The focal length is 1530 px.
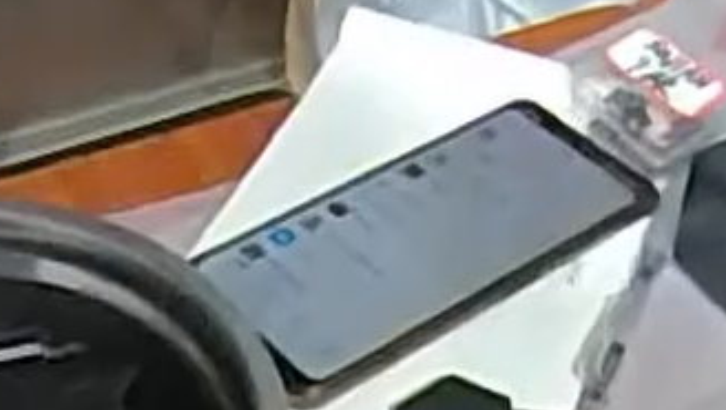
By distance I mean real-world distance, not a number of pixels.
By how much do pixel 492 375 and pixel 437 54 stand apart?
164 millimetres

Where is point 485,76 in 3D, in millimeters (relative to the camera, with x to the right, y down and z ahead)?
(48, -50, 601)

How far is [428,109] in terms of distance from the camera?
1.912 feet

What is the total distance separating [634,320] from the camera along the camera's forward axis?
0.518 meters

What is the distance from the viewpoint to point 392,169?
56.2 centimetres

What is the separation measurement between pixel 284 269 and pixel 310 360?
0.041 metres

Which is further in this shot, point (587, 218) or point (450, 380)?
point (587, 218)

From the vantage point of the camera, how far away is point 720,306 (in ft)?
1.731

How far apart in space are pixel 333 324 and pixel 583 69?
0.162 meters

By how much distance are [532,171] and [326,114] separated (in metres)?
0.081

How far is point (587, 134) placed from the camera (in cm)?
59.1

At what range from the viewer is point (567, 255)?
0.533 metres

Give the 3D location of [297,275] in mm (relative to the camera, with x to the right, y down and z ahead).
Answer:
(-22, 24, 520)

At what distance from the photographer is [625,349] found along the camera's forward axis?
50.7 cm

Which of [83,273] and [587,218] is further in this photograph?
[587,218]

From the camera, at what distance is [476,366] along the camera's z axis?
49.7 centimetres

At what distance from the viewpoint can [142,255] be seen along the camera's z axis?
0.477 meters

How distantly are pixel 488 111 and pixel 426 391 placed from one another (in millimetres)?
143

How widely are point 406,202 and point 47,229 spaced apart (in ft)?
0.435

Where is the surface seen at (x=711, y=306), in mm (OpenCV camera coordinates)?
(121, 35, 526)
